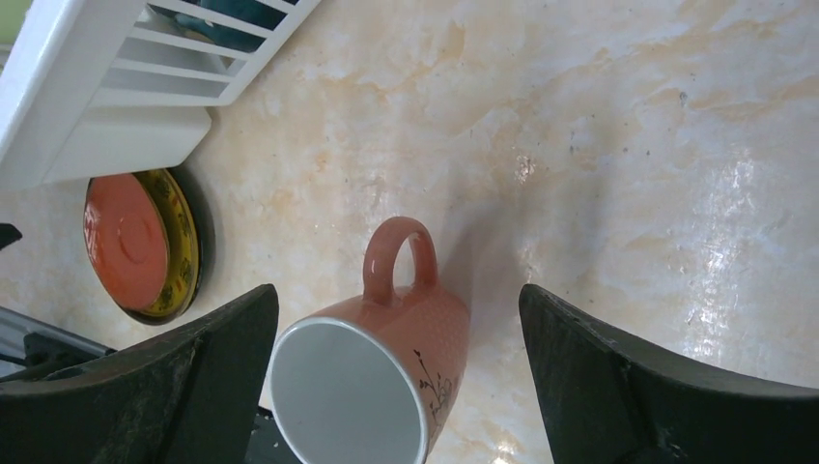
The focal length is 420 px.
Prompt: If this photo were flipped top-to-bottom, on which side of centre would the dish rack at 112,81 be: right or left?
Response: Left.

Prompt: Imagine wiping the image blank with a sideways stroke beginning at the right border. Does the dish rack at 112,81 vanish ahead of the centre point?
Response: No.

